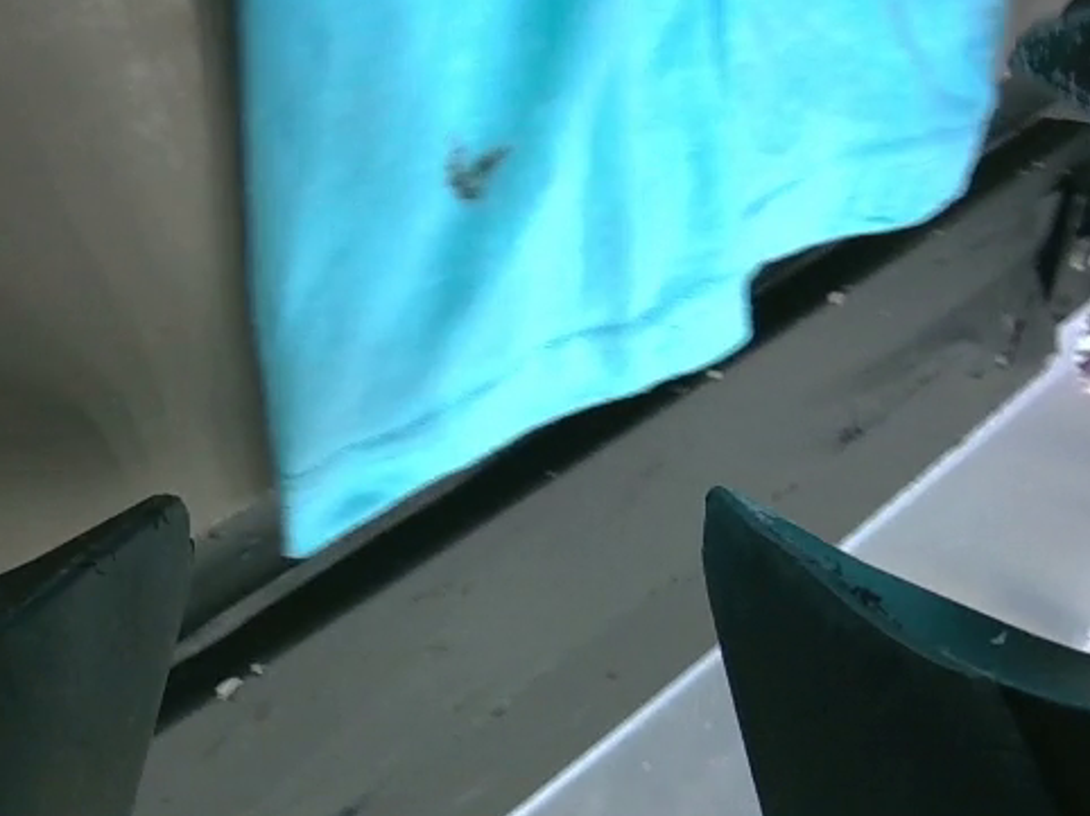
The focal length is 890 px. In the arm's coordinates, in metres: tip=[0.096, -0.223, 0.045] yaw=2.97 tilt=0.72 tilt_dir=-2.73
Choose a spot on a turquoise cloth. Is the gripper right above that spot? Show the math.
Turquoise cloth: pixel (564, 91)
Spot straight below the gripper: (357, 443)
Offset right in the picture ≈ 0.040 m
Offset up in the picture ≈ 0.061 m
Picture right, in the arm's axes = (cos(yaw), sin(yaw)) = (cos(2.97), sin(2.97)) = (-0.985, 0.171)
Picture up, in the arm's axes = (-sin(yaw), cos(yaw)) = (-0.171, -0.985)
Move = offset right × picture right + offset up × picture up = 0.040 × (-0.985, 0.171) + 0.061 × (-0.171, -0.985) = (-0.050, -0.053) m
New position = tip + move = (0.096, -0.223) + (-0.050, -0.053) = (0.046, -0.276) m
Distance to move = √((-0.050)² + (-0.053)²) = 0.073 m
Lined up (within 0.02 m)? 0.073 ≥ 0.02, so no
